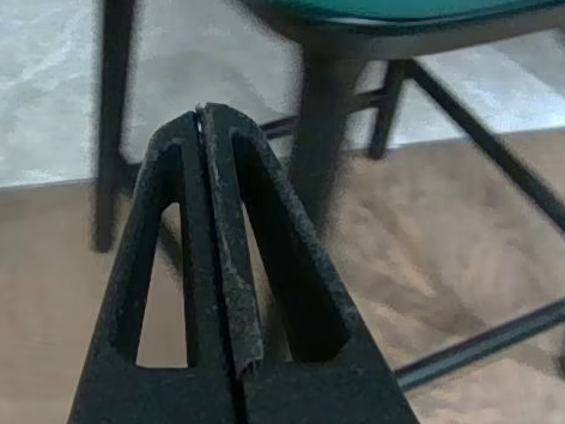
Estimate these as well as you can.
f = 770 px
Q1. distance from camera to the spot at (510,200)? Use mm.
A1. Roughly 1077 millimetres.

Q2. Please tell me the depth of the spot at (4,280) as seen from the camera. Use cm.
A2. I'd estimate 90.5 centimetres.

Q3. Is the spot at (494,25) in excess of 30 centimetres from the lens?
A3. Yep

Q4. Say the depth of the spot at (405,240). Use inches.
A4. Looks like 39.9 inches.

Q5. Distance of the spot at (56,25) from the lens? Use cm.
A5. It's 124.8 centimetres away.

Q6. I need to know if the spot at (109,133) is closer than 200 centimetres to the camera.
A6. Yep

